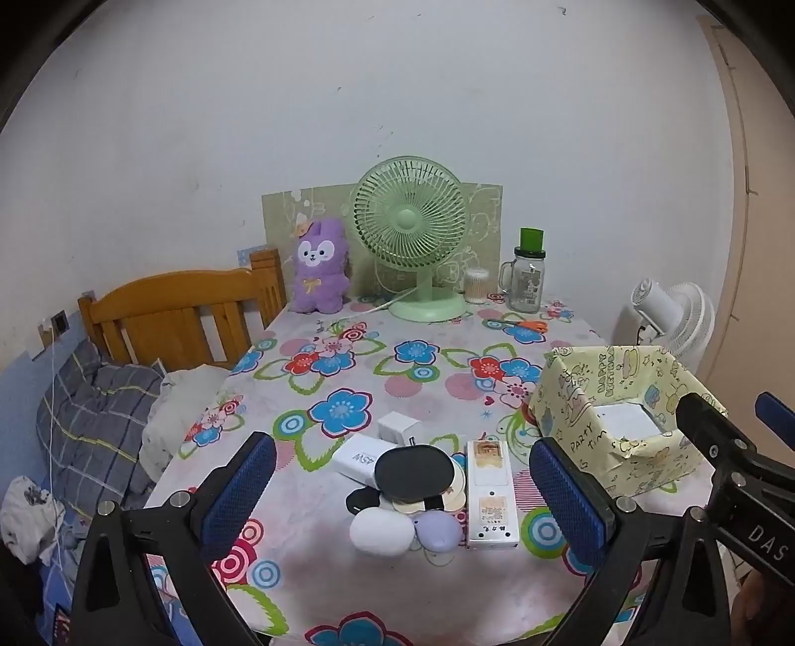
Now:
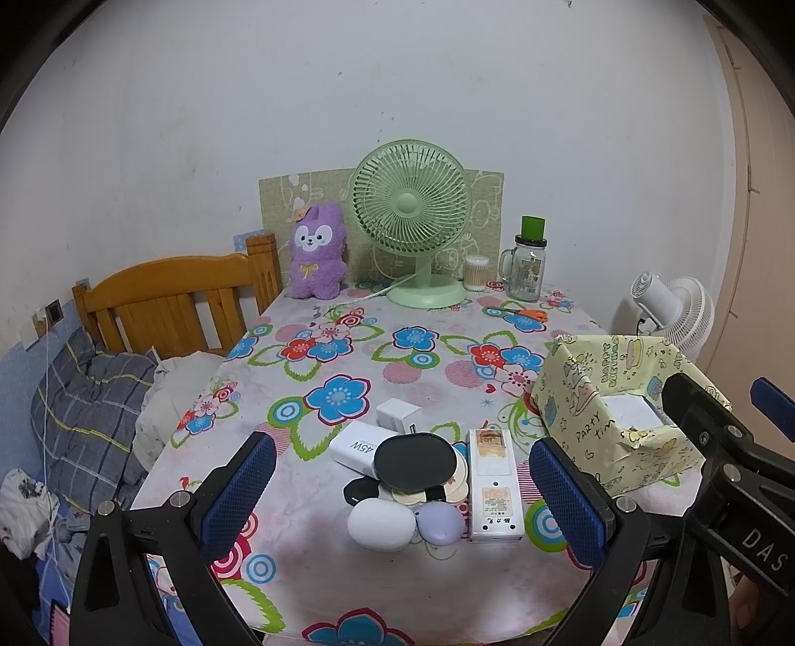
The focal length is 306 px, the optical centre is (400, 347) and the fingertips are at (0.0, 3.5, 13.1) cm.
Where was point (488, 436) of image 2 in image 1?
[486, 447]
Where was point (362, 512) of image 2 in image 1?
[363, 520]
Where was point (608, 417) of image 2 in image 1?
[601, 428]
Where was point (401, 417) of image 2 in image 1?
[401, 429]
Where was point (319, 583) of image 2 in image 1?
[322, 589]
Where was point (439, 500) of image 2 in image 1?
[438, 509]
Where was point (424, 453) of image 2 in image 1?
[423, 464]
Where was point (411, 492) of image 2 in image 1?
[411, 502]
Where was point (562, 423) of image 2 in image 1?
[558, 434]
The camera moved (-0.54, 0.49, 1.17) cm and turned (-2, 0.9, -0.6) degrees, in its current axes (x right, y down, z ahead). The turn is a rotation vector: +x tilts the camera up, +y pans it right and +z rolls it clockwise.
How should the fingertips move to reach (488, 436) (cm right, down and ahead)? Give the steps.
Match in image 1: (486, 447)
Lens distortion: small
Without the rotation = (486, 447) rotated by (2, -0.9, 0.6) degrees = (479, 436)
Parallax in x = 479 − 488 = -9 px, too small to triangulate
Depth by eye ≈ 28.9 cm
Right of the camera ≈ 8.8 cm
Down from the camera ≈ 8.9 cm
Offset = (right, down, depth) − fingertips = (8.8, 8.9, 28.9) − (0.0, 3.5, 13.1) = (8.8, 5.4, 15.8) cm
Between the fingers? no
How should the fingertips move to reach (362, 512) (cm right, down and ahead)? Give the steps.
Match in image 1: (363, 520)
Lens distortion: too large to triangulate
Depth by eye ≈ 22.0 cm
Right of the camera ≈ -3.1 cm
Down from the camera ≈ 13.3 cm
Offset = (right, down, depth) − fingertips = (-3.1, 13.3, 22.0) − (0.0, 3.5, 13.1) = (-3.1, 9.8, 8.9) cm
Between the fingers? no
